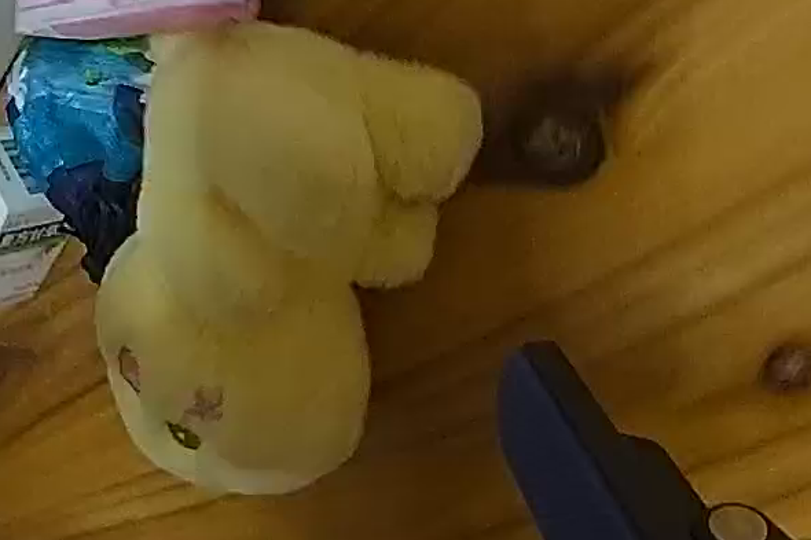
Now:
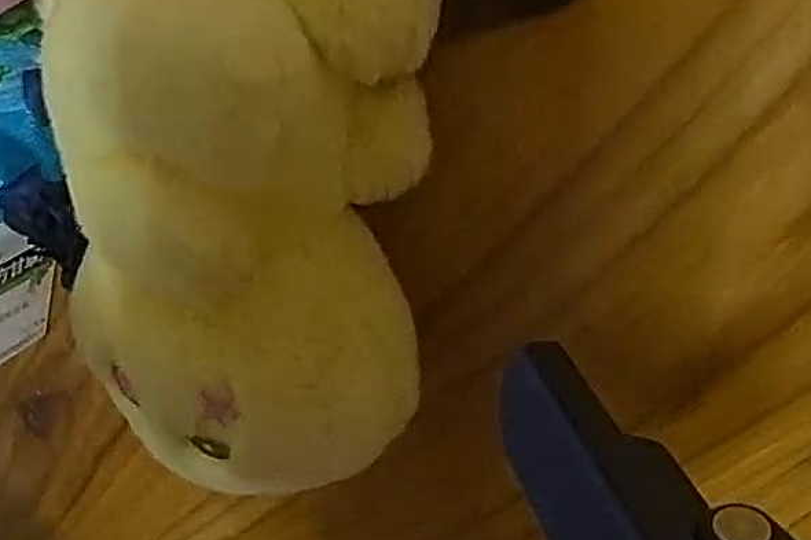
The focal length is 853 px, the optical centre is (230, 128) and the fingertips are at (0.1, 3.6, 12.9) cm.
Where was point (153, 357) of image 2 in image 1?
[169, 355]
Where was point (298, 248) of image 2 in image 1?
[306, 303]
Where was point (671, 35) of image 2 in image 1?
[641, 236]
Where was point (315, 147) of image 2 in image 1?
[352, 236]
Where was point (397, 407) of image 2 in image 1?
[338, 450]
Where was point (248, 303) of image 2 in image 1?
[258, 334]
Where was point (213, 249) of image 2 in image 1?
[254, 288]
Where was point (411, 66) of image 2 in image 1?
[439, 196]
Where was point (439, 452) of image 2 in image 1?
[350, 501]
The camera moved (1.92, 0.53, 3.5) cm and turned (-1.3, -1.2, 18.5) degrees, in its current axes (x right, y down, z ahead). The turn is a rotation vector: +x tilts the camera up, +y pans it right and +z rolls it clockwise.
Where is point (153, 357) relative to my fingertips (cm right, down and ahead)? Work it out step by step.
Match in image 1: (169, 355)
Lens distortion: small
With the camera's turn undone = (169, 355) rotated by (1.3, 1.2, -18.5) degrees = (259, 339)
Disparity in x = 259 − 153 = 106 px
Pixels from centre = 259 − 230 = 29 px
Depth = (focal length × move right − pixels from centre × move ahead) ÷ disparity = (853 × 1.92 − 29 × 3.5) ÷ 106 = (1637.76 − 101.5) ÷ 106 = 1536.26 ÷ 106 = 14.5 cm
Right of the camera = (x − centre x) × depth ÷ focal length = (153 − 230) × 14.5 ÷ 853 = -1.3 cm
Down from the camera = (y − centre y) × depth ÷ focal length = (357 − 128) × 14.5 ÷ 853 = 3.9 cm
Offset = (right, down, depth) − fingertips = (-1.3, 3.9, 14.5) − (0.1, 3.6, 12.9) = (-1.4, 0.3, 1.6) cm
Between the fingers? maybe
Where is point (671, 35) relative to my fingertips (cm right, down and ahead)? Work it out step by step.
Match in image 1: (641, 236)
Lens distortion: too large to triangulate
Depth ≈ 12.7 cm
Right of the camera ≈ 7.3 cm
Down from the camera ≈ -1.5 cm
Offset = (right, down, depth) − fingertips = (7.3, -1.5, 12.7) − (0.1, 3.6, 12.9) = (7.2, -5.1, -0.2) cm
Between the fingers? no
